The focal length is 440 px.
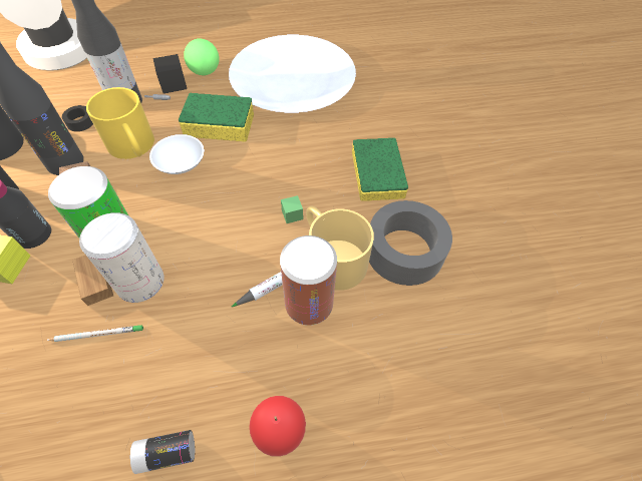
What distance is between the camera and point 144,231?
667 mm

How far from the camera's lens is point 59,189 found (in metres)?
0.57

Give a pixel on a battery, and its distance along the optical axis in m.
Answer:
[163,452], 0.469 m

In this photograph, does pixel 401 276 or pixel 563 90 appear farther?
pixel 563 90

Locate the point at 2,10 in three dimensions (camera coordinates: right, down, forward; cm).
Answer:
(-56.2, -40.6, 77.7)

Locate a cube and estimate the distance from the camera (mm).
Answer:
(292, 209), 661 mm

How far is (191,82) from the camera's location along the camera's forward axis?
2.850ft

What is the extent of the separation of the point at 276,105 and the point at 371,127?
18.1 cm

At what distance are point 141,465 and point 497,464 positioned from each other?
39.0 centimetres

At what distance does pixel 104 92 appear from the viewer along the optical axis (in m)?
0.72

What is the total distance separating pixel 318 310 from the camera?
0.55m

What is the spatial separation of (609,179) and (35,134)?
3.010ft

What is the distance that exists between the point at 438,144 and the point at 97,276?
58.8 cm

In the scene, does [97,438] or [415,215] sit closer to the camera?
[97,438]

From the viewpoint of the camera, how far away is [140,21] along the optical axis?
3.237ft

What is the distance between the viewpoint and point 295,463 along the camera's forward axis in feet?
1.62

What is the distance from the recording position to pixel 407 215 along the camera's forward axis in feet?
2.12

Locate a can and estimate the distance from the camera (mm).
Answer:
(83, 196), 562 mm

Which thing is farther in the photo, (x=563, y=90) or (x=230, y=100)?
(x=563, y=90)

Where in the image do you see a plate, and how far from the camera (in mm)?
(292, 73), 884 mm

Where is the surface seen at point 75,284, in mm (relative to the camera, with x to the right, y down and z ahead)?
(-343, 61, 616)
